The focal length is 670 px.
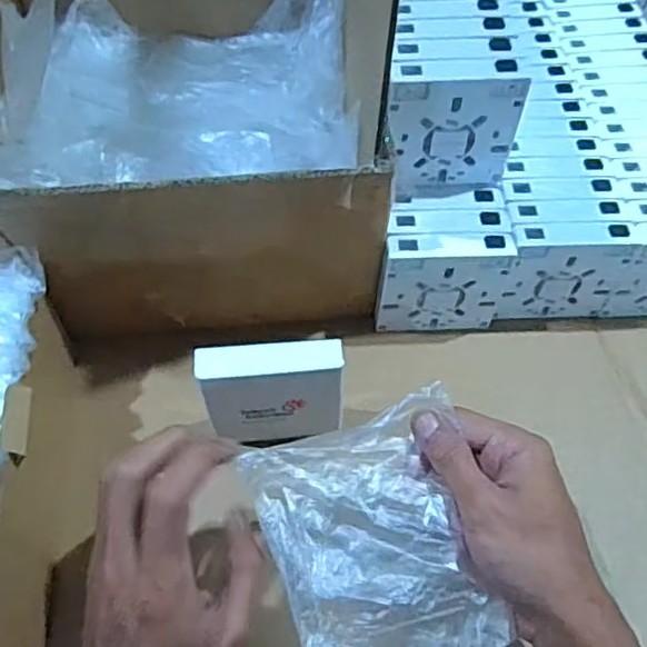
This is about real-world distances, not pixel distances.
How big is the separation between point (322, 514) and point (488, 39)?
0.307 m

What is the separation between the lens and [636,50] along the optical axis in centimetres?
56.1

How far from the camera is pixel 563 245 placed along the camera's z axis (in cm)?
44.9

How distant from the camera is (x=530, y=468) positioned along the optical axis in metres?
0.337

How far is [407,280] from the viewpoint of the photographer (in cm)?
45.5

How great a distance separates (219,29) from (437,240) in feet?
1.086

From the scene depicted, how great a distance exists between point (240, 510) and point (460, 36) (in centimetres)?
32.0

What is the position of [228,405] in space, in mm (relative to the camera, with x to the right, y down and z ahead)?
(-60, 51, 419)

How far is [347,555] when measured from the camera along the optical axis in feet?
1.086

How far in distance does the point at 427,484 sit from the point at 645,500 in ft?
0.600

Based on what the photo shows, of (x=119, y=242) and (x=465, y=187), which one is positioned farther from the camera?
(x=465, y=187)

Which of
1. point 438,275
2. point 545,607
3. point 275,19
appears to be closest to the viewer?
point 545,607

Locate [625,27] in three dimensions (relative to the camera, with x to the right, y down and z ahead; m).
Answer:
(0.261, -0.256, 0.576)

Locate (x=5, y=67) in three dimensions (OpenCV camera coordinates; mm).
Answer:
(-250, -201, 523)

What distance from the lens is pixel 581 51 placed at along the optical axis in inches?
22.06

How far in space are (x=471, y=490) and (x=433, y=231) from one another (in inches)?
7.27

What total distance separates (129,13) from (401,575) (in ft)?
1.723

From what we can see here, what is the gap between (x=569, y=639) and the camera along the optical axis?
1.017 feet

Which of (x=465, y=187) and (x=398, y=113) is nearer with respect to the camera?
(x=398, y=113)

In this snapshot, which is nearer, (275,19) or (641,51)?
(641,51)

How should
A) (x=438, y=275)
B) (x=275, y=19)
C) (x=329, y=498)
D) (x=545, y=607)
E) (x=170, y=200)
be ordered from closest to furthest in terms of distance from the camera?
(x=545, y=607)
(x=329, y=498)
(x=170, y=200)
(x=438, y=275)
(x=275, y=19)

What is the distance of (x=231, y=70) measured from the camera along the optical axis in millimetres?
523

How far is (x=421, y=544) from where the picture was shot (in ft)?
1.101
